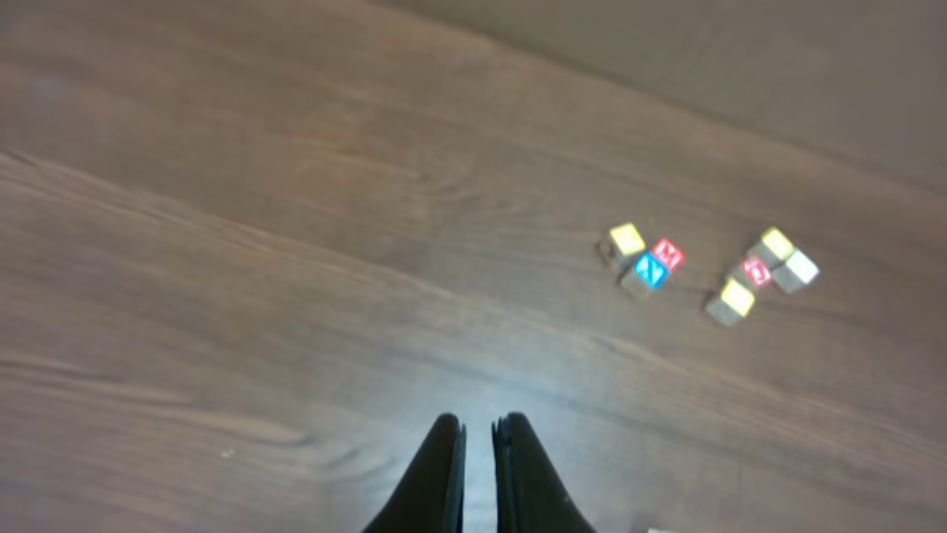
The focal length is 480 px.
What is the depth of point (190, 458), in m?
0.360
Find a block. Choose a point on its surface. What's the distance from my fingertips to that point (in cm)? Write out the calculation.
Where the fingertips would meet: pixel (470, 438), depth ≈ 9.5 cm
Block: pixel (796, 273), depth ≈ 52.2 cm
Ahead = object depth - fingertip depth = 52.2 - 9.5 = 42.7 cm
Right of the fingertips ≈ 35.3 cm
Down from the fingertips ≈ -2.8 cm
Distance = √(ahead² + right² + down²) = √(42.7² + 35.3² + (-2.8)²) = 55.5 cm
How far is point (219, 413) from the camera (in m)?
0.378
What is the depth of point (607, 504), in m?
0.404
